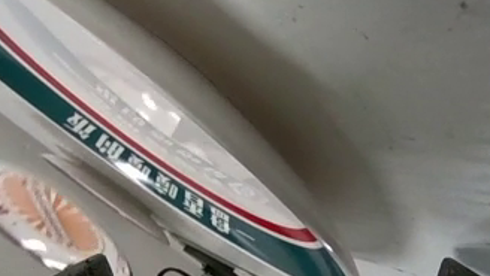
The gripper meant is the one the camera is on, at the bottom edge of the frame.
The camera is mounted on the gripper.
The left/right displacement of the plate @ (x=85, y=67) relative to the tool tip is 0.072 meters to the left.
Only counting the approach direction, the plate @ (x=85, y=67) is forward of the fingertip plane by 0.091 meters.
